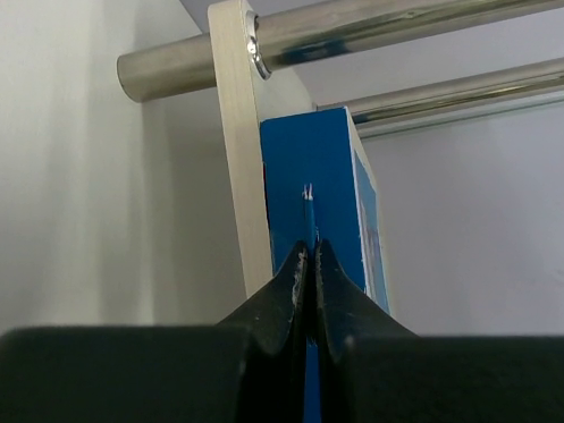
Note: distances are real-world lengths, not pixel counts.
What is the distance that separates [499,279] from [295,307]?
1.475ft

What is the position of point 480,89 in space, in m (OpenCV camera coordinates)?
(0.150, -0.093, 0.322)

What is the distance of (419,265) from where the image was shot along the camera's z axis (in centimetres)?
49.6

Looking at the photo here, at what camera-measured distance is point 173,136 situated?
0.822 ft

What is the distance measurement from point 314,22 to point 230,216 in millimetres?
162

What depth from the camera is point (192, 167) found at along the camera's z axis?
0.878 ft

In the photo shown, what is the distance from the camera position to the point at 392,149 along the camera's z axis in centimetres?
53.6

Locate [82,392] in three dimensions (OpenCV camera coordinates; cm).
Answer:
(-1.4, 1.3, 3.2)

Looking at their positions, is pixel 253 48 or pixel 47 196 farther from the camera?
pixel 253 48

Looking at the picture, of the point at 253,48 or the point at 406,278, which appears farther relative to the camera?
the point at 406,278

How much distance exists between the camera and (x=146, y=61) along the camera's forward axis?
20.6cm

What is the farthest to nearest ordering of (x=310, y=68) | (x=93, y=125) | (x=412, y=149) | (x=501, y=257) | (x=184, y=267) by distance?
(x=412, y=149), (x=501, y=257), (x=310, y=68), (x=184, y=267), (x=93, y=125)

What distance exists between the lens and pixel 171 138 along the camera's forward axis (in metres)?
0.25

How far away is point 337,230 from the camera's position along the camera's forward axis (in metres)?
0.15

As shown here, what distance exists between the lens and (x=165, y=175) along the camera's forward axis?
23.5cm

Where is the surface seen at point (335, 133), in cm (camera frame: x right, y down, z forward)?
(1.9, -2.8, 15.8)

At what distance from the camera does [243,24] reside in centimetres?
18.8

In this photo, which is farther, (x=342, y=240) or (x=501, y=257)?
(x=501, y=257)

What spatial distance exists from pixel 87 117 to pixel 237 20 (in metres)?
0.07

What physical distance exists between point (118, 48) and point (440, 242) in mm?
400

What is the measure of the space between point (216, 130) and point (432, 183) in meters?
0.30

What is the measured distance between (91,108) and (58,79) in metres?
0.02

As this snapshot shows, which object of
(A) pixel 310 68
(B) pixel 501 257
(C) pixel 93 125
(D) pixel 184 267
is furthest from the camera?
(B) pixel 501 257
